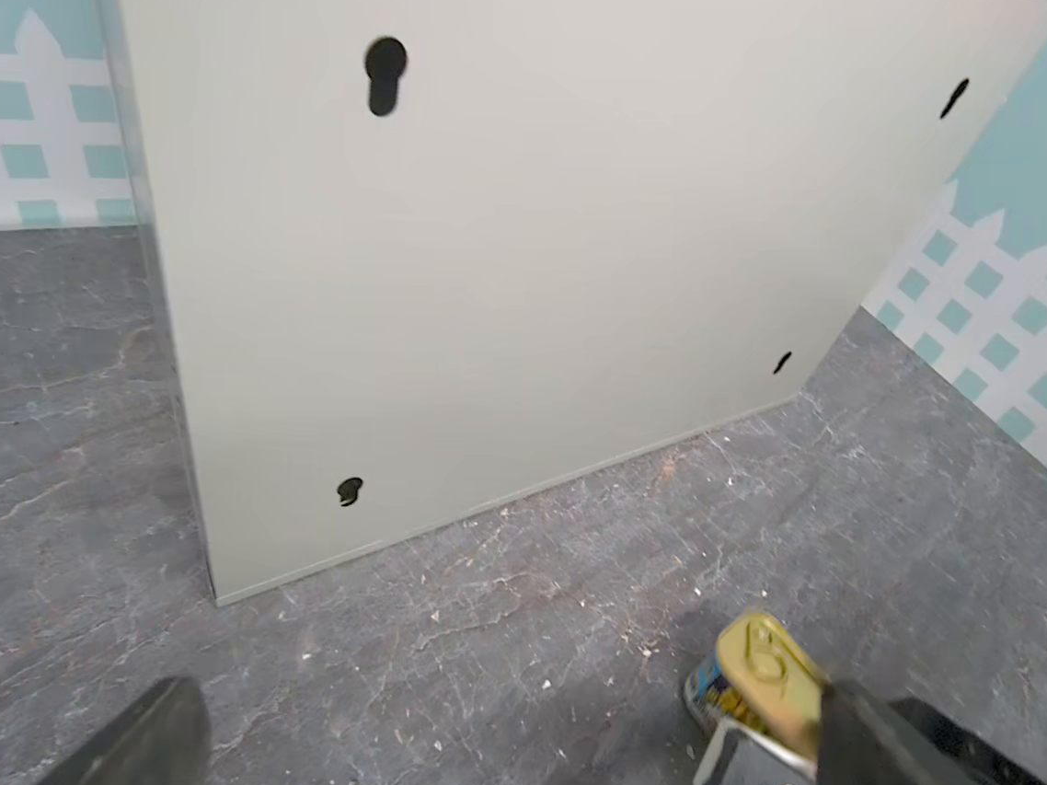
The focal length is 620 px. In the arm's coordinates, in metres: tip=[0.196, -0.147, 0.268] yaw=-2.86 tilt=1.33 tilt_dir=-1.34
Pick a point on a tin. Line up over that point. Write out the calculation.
Tin: at (761, 659)
Going straight down, the gripper lands: below the image
Offset right in the image ≈ 0.193 m
Offset up in the image ≈ 0.120 m
Image right, in the arm's axes = (cos(yaw), sin(yaw)) = (cos(-2.86), sin(-2.86)) = (-0.961, -0.278)
Image up, in the arm's axes = (-sin(yaw), cos(yaw)) = (0.278, -0.961)
Move = offset right × image right + offset up × image up = 0.193 × (-0.961, -0.278) + 0.120 × (0.278, -0.961) = (-0.152, -0.169) m
Goal = tip + move = (0.196, -0.147) + (-0.152, -0.169) = (0.044, -0.316) m
Distance to move = √((-0.152)² + (-0.169)²) = 0.227 m
Lined up already (within 0.02 m)? 0.227 ≥ 0.02, so no
